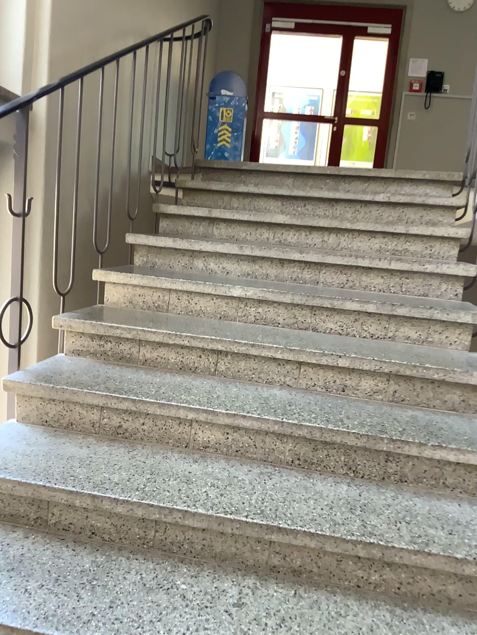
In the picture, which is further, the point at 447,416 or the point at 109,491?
the point at 447,416

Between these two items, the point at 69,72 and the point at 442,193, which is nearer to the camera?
the point at 69,72

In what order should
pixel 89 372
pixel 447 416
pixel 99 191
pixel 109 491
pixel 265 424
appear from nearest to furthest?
pixel 109 491 → pixel 265 424 → pixel 447 416 → pixel 89 372 → pixel 99 191

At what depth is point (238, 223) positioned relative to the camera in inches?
111

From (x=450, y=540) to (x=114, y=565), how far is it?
84 cm

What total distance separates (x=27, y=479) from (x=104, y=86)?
212cm

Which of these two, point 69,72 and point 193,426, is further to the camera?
point 69,72

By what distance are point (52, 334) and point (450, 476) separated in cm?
149

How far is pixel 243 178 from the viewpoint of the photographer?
3203 millimetres

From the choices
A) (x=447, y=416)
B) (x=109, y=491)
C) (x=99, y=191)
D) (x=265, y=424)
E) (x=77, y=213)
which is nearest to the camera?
(x=109, y=491)

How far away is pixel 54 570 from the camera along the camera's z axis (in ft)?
4.29

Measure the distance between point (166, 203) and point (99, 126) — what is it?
53 centimetres

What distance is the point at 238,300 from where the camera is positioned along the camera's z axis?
224cm

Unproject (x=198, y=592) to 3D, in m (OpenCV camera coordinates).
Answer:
(-0.09, 0.68, 1.28)

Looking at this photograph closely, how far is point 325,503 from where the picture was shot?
1.44 meters

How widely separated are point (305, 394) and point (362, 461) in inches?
12.7

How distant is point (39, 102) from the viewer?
2.14 metres

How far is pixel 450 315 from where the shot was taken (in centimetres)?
200

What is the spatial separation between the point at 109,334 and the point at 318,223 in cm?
126

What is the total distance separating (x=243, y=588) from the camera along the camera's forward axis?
1321 millimetres

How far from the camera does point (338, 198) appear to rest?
9.94 ft

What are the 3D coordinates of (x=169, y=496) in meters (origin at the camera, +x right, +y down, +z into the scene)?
(-0.18, 0.49, 1.41)

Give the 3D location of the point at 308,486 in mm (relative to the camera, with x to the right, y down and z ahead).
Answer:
(203, 506, 1523)
